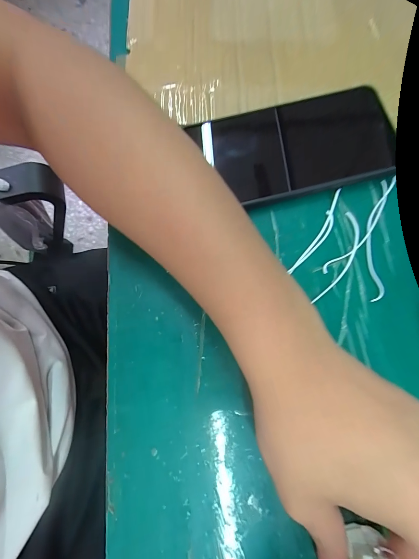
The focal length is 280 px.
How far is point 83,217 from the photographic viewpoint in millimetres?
1049

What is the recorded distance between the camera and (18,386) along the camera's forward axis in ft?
0.834

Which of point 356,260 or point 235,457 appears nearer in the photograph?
point 235,457

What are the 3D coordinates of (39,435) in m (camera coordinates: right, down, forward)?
(-0.160, 0.147, 0.268)

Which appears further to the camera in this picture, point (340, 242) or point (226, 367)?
point (340, 242)

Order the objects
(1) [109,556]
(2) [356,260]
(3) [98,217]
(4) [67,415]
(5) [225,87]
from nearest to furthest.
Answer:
(1) [109,556]
(2) [356,260]
(5) [225,87]
(4) [67,415]
(3) [98,217]

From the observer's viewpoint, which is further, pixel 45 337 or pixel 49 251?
pixel 49 251

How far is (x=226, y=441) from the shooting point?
0.173m

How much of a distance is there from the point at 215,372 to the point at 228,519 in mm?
81

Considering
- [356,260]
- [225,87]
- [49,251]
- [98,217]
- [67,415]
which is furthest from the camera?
[98,217]

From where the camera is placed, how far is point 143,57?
0.271 metres

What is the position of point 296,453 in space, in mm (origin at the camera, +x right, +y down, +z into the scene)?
(37, 74, 121)

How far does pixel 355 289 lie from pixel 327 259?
0.091 ft

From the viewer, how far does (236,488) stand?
0.167 m

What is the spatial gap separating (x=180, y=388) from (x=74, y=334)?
0.242 m

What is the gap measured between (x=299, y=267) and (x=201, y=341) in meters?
0.086

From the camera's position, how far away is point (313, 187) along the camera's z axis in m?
0.204

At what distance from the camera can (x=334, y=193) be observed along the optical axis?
0.215 meters

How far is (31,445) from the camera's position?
0.263 metres

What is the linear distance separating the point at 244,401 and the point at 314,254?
112 millimetres

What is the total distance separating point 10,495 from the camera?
25.0 cm

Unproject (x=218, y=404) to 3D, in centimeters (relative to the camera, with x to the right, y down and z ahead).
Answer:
(0.6, 7.8, 17.7)

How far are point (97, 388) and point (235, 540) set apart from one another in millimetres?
246
